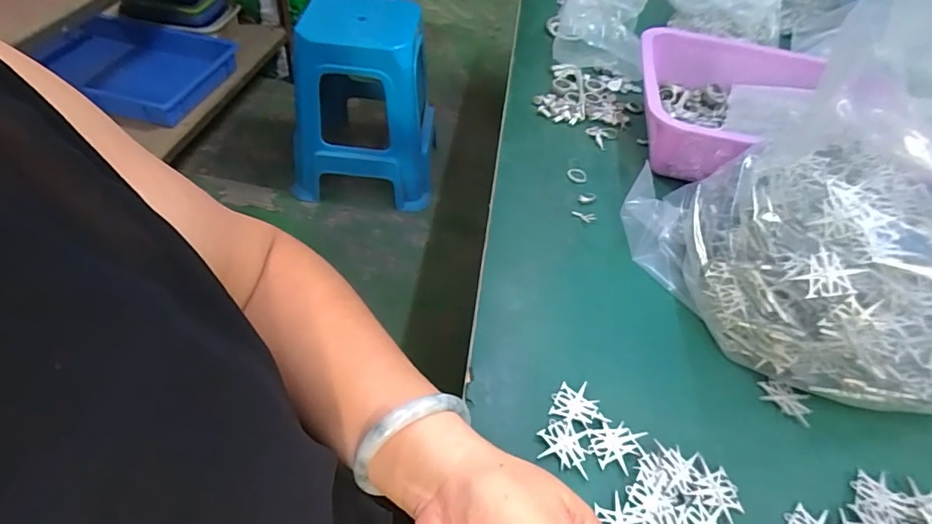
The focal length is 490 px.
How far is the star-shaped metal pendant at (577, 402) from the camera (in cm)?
34.7
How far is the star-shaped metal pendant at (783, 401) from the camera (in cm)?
37.1
